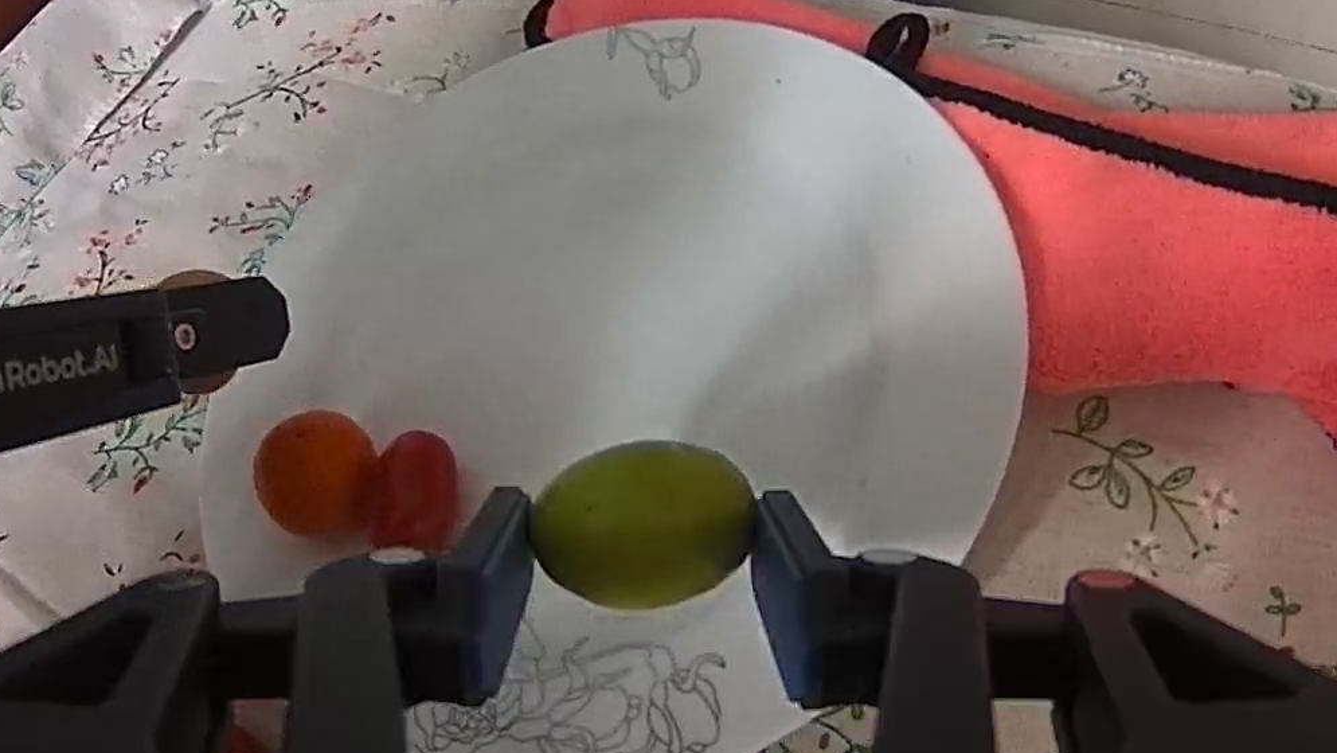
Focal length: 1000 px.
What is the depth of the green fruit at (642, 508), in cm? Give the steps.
Real size ~ 2.4 cm
Opposite edges: (642, 441), (642, 609)
Size in the image = 609 - 441 = 168 px
Depth = focal length * real size / size in the image = 1000 * 2.4 / 168 = 14.3 cm
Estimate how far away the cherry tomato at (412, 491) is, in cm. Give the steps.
Real size ~ 1.9 cm
Opposite edges: (376, 488), (459, 495)
Size in the image = sqrt((459 - 376)**2 + (495 - 488)**2) = 83 px
Depth = focal length * real size / size in the image = 1000 * 1.9 / 83 = 22.9 cm
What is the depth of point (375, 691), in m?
0.070
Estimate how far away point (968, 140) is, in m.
0.226
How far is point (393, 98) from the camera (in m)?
0.353
